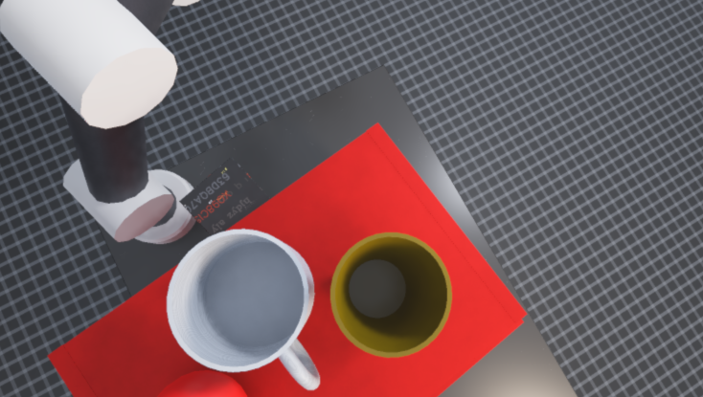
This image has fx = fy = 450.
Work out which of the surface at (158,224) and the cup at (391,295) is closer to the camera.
the cup at (391,295)

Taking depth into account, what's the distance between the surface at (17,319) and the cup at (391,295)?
148.9 cm

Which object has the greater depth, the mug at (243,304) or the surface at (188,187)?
the surface at (188,187)

